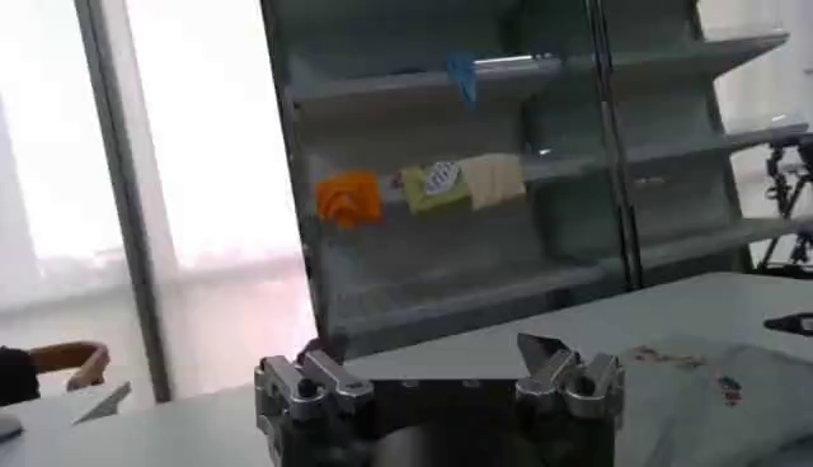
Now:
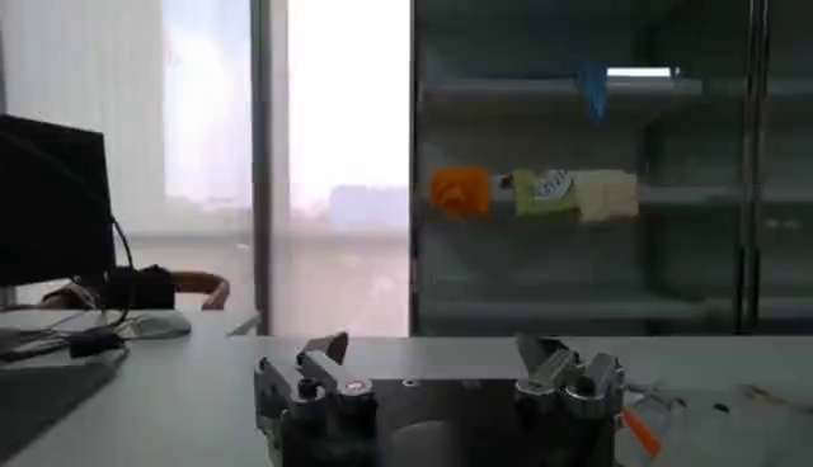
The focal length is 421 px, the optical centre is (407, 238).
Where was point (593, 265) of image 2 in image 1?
[497, 249]
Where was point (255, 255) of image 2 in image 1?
[140, 310]
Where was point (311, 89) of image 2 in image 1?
[172, 114]
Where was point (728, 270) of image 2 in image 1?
[612, 231]
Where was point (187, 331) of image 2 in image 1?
[18, 432]
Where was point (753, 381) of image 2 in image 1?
[646, 338]
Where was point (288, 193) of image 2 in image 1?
[167, 232]
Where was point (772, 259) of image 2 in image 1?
[646, 214]
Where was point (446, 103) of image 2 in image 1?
[320, 110]
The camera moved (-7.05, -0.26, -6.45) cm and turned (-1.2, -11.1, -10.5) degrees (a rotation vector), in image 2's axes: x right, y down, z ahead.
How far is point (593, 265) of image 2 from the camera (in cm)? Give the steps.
Match in image 1: (497, 249)
Lens distortion: small
Without the rotation = (497, 249) rotated by (1.2, 11.1, 10.5) degrees = (584, 266)
Disparity in x = 584 - 593 = -9 px, too small to triangulate
Depth by eye ≈ 165.5 cm
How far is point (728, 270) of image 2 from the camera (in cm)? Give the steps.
Match in image 1: (612, 231)
Lens distortion: small
Without the rotation = (612, 231) rotated by (1.2, 11.1, 10.5) degrees = (723, 271)
Disparity in x = 723 - 728 = -5 px, too small to triangulate
Depth by eye ≈ 123.8 cm
